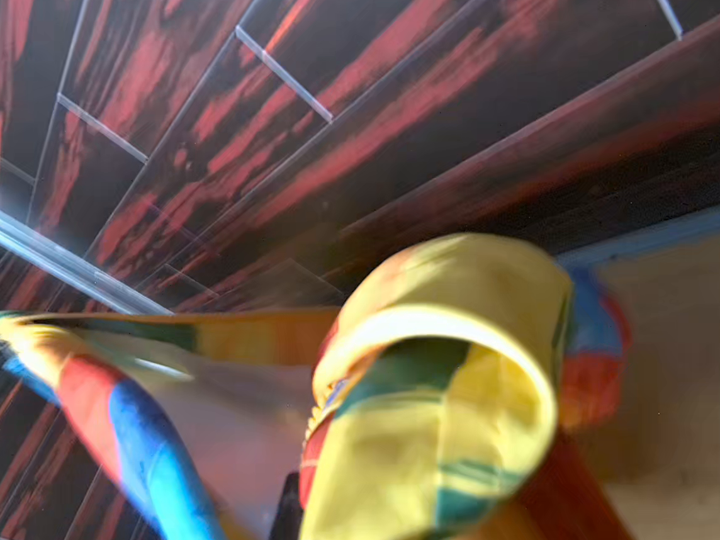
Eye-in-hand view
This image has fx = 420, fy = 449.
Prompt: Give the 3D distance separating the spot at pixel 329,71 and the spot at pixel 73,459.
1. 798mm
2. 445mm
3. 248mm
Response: 1. 798mm

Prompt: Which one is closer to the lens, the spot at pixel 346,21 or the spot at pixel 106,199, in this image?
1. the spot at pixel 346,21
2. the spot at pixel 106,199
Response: 1. the spot at pixel 346,21

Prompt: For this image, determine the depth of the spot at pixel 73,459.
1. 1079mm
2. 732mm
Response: 2. 732mm

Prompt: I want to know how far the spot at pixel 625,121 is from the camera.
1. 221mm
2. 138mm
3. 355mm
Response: 3. 355mm

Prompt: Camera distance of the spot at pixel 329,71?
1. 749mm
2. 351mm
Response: 2. 351mm

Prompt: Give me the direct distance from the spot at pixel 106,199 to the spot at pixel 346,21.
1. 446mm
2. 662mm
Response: 1. 446mm

